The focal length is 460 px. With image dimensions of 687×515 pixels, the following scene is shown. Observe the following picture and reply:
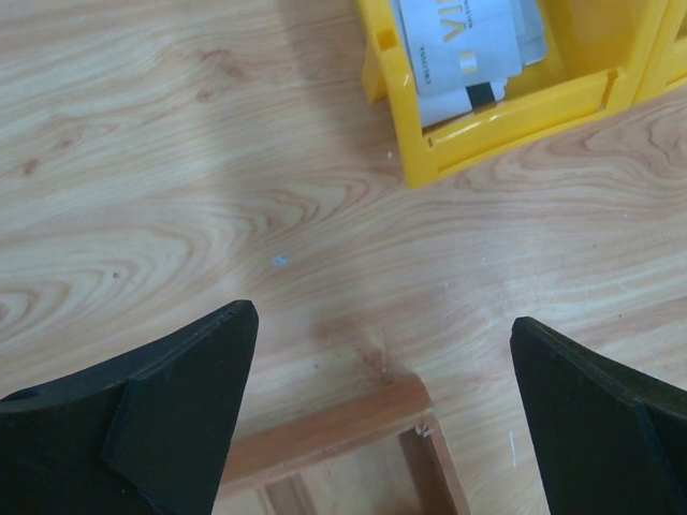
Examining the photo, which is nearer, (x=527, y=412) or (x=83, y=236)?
(x=527, y=412)

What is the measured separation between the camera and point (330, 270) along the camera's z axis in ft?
0.837

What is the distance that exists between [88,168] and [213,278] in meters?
0.085

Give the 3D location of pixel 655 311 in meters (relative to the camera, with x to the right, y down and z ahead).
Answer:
(0.184, 0.032, 0.259)

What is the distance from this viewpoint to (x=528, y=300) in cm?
25.8

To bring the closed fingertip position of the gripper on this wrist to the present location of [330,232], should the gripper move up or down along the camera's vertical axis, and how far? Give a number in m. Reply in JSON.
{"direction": "up", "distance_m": 0.034}

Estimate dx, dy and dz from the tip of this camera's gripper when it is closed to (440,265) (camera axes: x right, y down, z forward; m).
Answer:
(0.044, -0.016, 0.107)

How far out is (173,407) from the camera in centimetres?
10.6

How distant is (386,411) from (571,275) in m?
0.131

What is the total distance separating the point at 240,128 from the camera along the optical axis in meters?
0.249

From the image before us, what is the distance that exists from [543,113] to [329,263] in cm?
13.2

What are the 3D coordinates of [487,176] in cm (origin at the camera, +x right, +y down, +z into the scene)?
(8.0, -4.5, 25.2)

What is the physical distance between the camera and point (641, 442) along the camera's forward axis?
7.2 centimetres

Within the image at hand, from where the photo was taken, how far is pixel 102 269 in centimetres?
25.4

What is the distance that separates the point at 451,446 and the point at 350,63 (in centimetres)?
22.1

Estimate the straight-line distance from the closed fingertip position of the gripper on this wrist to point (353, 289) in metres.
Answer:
0.107

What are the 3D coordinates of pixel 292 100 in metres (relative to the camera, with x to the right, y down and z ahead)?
(-0.027, -0.083, 0.248)

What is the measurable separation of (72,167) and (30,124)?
1.14 inches

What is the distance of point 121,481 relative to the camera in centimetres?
8.5

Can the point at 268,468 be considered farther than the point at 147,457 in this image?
Yes

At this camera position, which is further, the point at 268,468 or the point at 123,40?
the point at 123,40

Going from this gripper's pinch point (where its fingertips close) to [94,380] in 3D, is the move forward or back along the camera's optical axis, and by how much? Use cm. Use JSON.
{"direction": "back", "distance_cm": 5.8}

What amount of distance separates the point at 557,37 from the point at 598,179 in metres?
0.081

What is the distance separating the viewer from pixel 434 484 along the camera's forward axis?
0.847 feet

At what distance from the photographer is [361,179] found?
25.2 cm

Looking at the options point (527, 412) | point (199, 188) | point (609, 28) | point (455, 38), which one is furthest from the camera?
point (199, 188)

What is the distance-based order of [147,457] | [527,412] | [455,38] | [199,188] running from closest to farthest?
1. [147,457]
2. [527,412]
3. [455,38]
4. [199,188]
